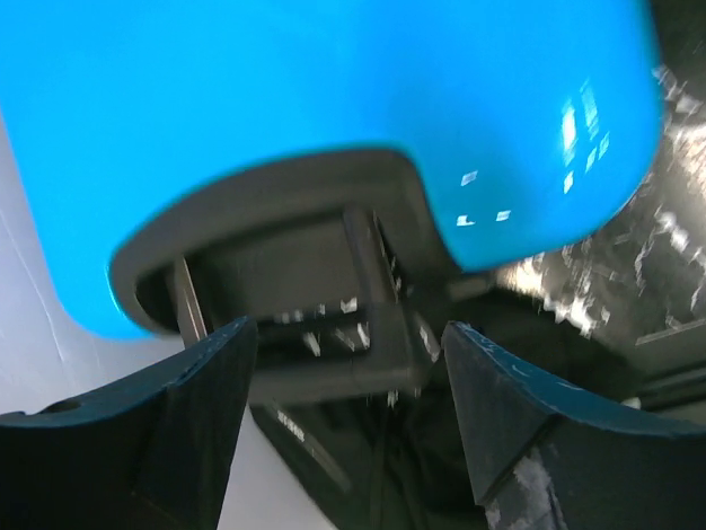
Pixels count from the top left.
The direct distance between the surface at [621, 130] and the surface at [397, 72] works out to 0.09 m.
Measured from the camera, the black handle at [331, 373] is 0.22 m away.
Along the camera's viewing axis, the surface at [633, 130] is 0.17 m out.
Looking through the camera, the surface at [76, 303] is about 0.30 m away.
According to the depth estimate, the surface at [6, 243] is 0.34 m from the camera.
